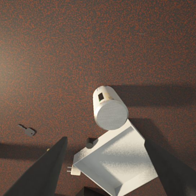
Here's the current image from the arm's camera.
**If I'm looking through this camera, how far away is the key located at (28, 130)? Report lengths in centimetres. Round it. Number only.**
35

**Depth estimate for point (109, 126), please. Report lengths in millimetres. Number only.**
223

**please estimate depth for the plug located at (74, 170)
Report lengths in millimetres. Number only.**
394

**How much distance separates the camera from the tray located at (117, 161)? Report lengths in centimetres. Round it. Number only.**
41

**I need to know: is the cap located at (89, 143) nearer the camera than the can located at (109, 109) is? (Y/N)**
N

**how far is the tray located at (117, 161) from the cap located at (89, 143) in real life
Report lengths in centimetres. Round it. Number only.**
14

